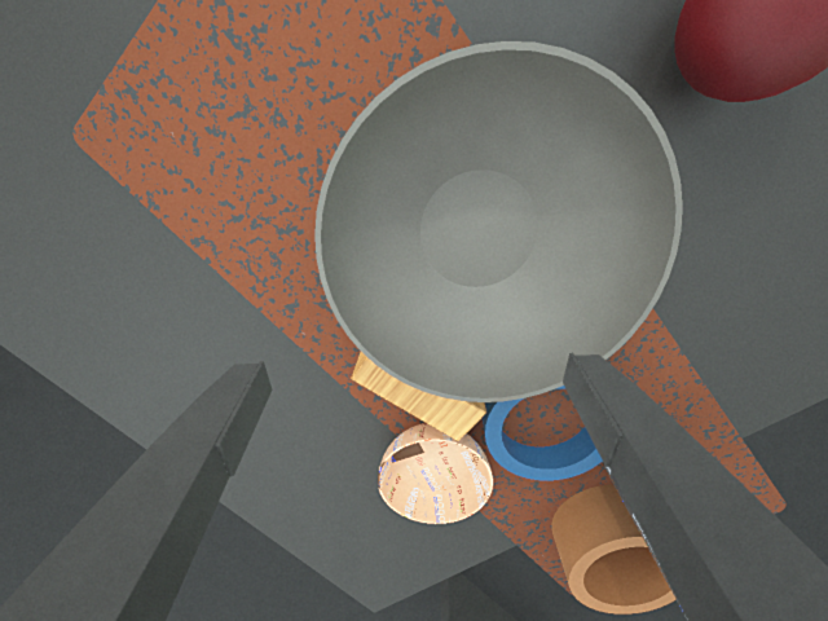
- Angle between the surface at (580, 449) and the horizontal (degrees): 90 deg
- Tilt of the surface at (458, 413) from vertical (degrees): 90 deg
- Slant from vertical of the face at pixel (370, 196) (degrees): 45 deg
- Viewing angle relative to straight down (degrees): 24 deg
